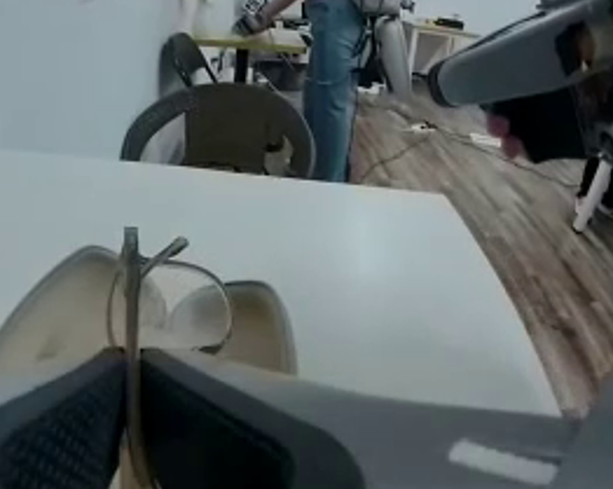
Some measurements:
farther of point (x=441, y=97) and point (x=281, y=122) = point (x=281, y=122)
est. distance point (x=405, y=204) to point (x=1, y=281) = 41.0 cm
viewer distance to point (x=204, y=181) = 39.0 cm
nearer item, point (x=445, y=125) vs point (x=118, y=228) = point (x=118, y=228)
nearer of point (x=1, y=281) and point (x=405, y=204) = point (x=1, y=281)
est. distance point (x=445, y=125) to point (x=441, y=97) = 351.7 cm
